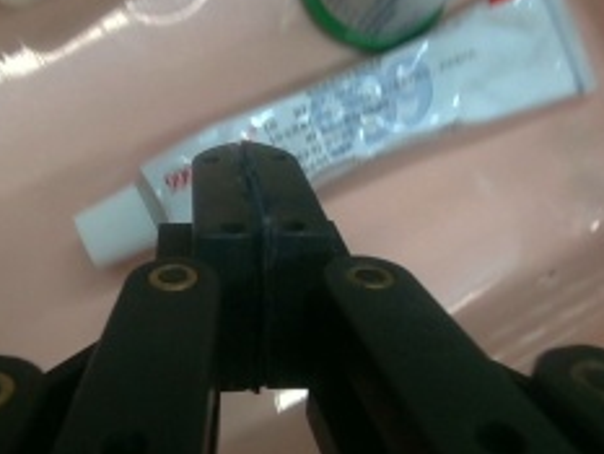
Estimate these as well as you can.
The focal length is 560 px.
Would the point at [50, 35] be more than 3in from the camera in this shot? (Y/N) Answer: Y
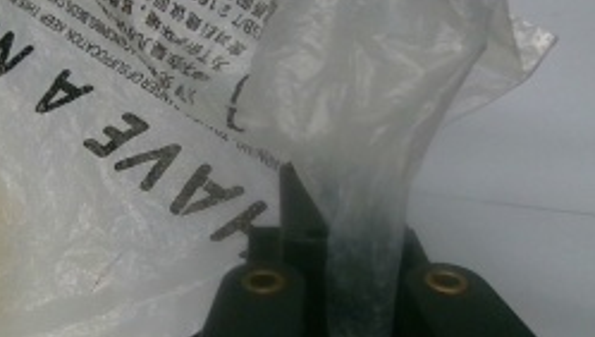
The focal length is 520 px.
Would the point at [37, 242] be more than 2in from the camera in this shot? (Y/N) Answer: Y
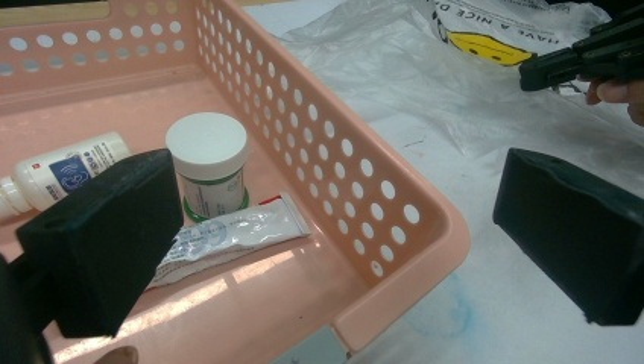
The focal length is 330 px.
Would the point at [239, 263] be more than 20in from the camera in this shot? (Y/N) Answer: N
